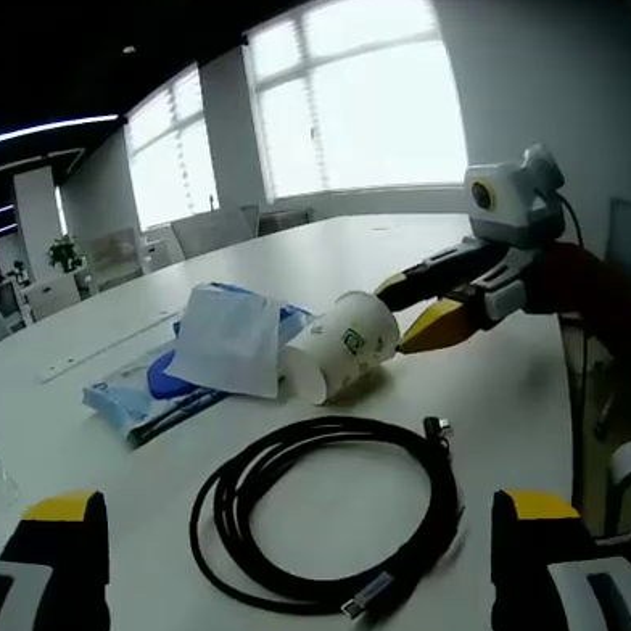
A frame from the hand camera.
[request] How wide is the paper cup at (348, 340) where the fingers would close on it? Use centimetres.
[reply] Roughly 5.4 centimetres.
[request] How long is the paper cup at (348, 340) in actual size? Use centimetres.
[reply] Estimated 9.6 centimetres.
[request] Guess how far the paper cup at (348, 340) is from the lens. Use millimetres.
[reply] It's 251 millimetres away.
